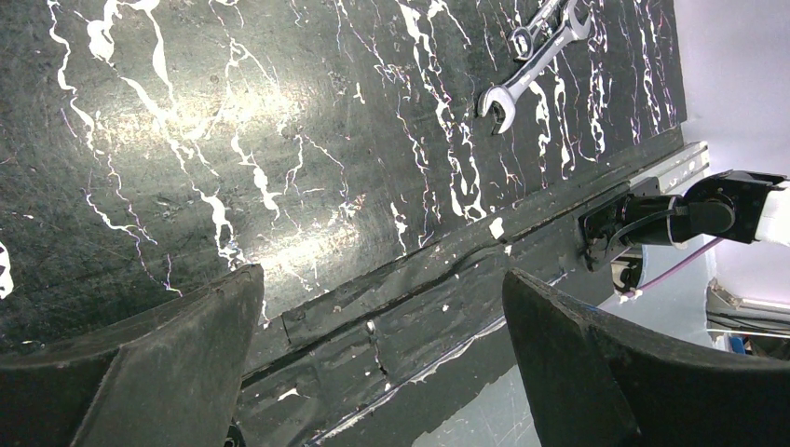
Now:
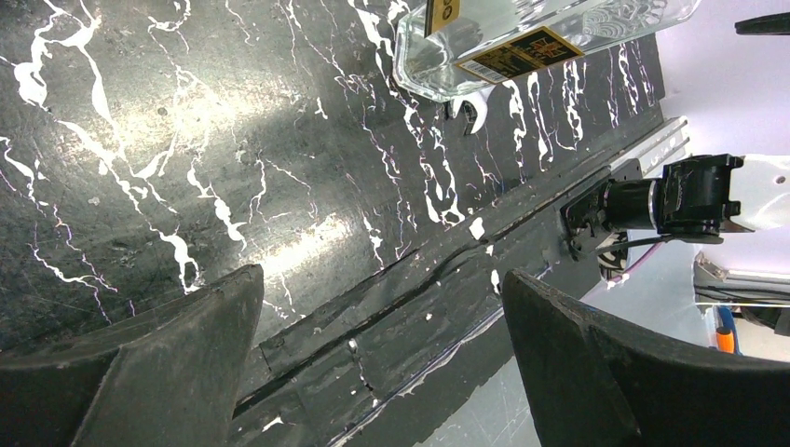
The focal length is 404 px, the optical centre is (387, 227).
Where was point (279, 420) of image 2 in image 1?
[295, 391]
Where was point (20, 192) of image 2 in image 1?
[81, 139]
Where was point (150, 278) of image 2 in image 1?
[188, 235]
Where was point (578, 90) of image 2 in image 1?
[602, 104]
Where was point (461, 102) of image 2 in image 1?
[491, 103]
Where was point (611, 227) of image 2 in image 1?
[628, 241]
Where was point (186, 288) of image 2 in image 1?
[220, 249]
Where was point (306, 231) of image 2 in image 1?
[336, 208]
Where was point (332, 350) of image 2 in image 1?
[350, 329]
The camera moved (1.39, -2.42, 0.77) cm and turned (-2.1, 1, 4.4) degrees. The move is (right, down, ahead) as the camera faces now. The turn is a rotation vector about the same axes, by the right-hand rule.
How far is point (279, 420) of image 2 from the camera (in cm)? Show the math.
In image 1: (295, 391)
Lens distortion: small
Corrected for the turn = (295, 391) rotated by (2.1, -1, -4.4) degrees = (301, 381)
Shift in y = 381 - 420 = -39 px
Pixels from centre = 381 - 227 = 154 px
Depth = (focal length · move down - pixels from centre · move ahead) / shift = (404 · (-2.42) - 154 · 0.77) / (-39) = (-977.68 - 118.58) / (-39) = -1096.26 / (-39) = 28.1 cm
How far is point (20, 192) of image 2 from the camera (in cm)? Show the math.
In image 1: (81, 139)
Lens distortion: small
Corrected for the turn = (81, 139) rotated by (2.1, -1, -4.4) degrees = (61, 147)
Shift in y = 147 - 192 = -45 px
Pixels from centre = 147 - 227 = -80 px
Depth = (focal length · move down - pixels from centre · move ahead) / shift = (404 · (-2.42) - (-80) · 0.77) / (-45) = (-977.68 - (-61.6)) / (-45) = -916.08 / (-45) = 20.4 cm
